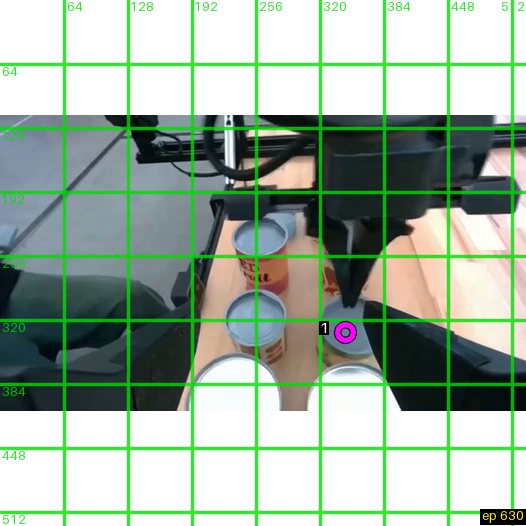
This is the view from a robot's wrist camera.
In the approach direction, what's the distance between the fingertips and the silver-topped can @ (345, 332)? ~12.5 cm
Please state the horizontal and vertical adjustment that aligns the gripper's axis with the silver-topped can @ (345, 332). right 7.1 cm, down 9.6 cm
